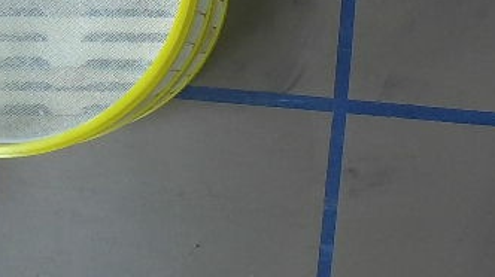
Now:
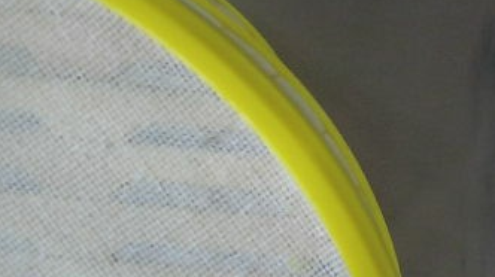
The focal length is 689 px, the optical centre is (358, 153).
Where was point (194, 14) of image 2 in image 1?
moved
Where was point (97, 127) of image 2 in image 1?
out of view
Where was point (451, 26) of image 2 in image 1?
out of view
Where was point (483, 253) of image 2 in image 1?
out of view
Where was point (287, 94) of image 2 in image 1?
moved
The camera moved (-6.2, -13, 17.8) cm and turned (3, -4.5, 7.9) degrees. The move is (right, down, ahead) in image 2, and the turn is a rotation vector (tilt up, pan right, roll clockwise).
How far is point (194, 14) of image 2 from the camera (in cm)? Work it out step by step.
Same point in image 1: it moved, so can't triangulate
Depth by eye ~ 11.1 cm
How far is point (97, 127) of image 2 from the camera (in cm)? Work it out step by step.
Same point in image 1: out of view, so can't triangulate
Depth by eye ~ 17.2 cm
